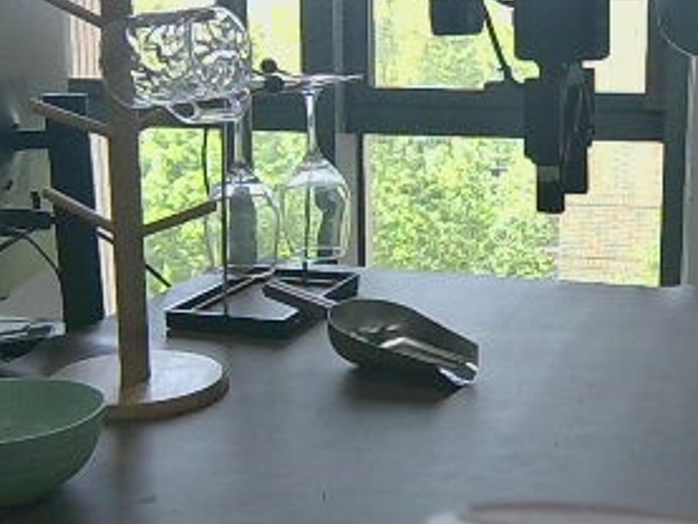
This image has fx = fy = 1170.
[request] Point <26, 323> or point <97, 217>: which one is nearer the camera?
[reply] Point <97, 217>.
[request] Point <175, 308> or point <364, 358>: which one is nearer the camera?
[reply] Point <364, 358>.
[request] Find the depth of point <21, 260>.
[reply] 1.30 meters.
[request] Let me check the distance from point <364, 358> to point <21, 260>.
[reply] 0.44 meters.
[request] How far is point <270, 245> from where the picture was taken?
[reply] 1.31 meters.
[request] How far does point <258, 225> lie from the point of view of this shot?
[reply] 1.30 meters.
